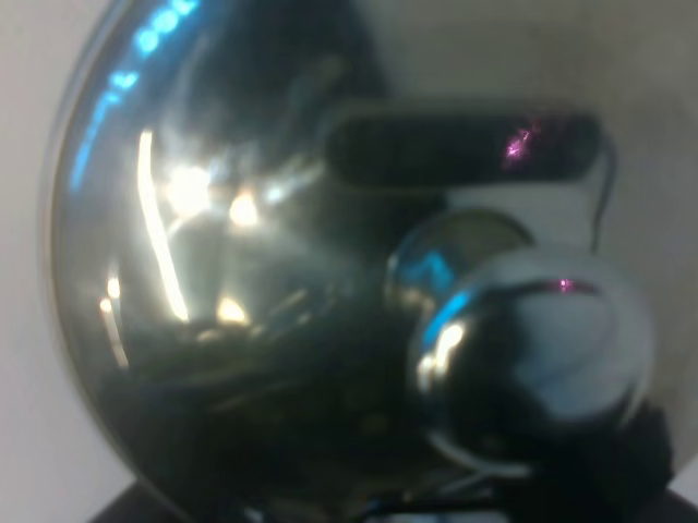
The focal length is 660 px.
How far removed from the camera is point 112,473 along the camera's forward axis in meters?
0.182

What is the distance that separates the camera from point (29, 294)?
16.5 centimetres

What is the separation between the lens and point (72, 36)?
0.481 feet

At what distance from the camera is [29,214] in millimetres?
159

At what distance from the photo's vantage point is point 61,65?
148mm

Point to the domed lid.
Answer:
[219,272]
